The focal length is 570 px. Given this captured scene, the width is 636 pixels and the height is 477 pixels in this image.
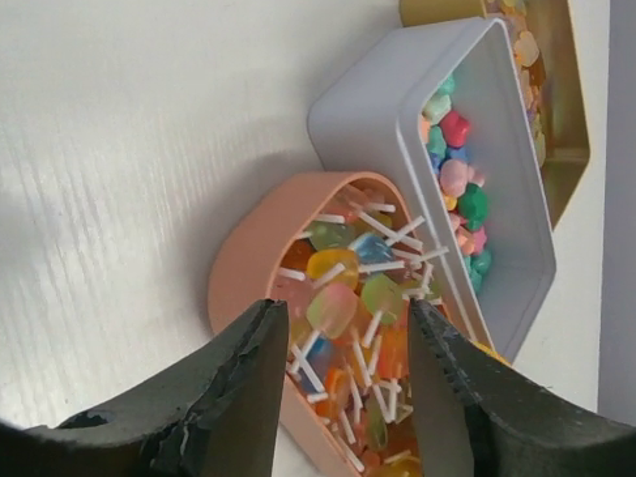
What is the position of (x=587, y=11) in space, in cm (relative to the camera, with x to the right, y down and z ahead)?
(26.6, -22.4, 54.2)

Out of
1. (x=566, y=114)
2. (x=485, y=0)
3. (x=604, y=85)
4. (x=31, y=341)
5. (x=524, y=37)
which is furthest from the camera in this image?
(x=604, y=85)

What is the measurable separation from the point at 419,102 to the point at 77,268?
0.490ft

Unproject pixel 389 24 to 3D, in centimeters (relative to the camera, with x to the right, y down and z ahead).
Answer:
(4.1, -12.0, 31.5)

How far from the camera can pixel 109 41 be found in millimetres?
203

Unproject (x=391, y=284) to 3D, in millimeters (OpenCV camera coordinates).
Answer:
(34, 21, 263)

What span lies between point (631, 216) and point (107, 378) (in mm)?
681

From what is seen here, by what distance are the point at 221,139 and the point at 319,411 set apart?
124 millimetres

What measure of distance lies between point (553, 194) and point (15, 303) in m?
0.371

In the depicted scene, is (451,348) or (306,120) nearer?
(451,348)

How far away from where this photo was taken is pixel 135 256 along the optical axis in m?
0.220

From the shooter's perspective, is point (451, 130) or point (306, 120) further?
point (451, 130)

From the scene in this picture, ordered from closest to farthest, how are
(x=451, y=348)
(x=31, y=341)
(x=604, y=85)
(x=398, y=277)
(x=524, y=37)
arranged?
(x=451, y=348) < (x=31, y=341) < (x=398, y=277) < (x=524, y=37) < (x=604, y=85)

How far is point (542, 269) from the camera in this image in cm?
38.4

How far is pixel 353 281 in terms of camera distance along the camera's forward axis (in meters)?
0.243

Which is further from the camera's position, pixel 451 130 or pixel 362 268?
pixel 451 130

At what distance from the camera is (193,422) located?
0.071 meters

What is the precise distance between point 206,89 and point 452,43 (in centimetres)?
11.8

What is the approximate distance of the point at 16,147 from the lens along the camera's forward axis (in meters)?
0.186

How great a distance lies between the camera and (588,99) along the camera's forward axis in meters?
0.568

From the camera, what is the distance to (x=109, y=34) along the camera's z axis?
0.203 m

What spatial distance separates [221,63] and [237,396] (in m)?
0.182

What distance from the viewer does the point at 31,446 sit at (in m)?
0.039
